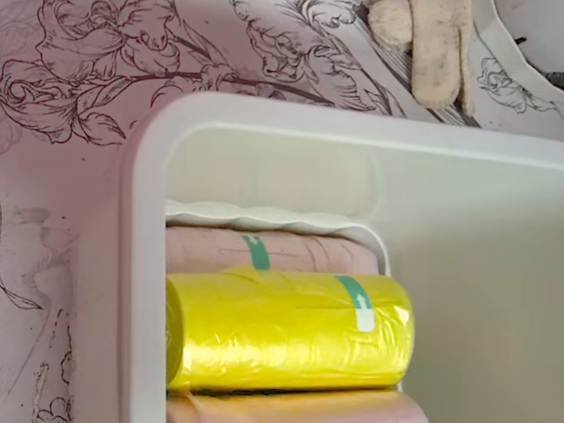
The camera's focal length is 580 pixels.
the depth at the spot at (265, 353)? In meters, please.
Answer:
The spot at (265, 353) sits about 0.263 metres away.
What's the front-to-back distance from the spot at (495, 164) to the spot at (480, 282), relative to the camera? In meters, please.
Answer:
About 0.053 metres further away.
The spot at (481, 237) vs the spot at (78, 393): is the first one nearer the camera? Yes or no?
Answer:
no
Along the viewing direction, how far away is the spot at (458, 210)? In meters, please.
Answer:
Roughly 0.319 metres from the viewpoint.
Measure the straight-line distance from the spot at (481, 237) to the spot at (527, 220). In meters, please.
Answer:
My estimate is 0.022 metres.
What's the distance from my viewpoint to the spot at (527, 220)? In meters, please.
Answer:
It's 0.310 metres away.
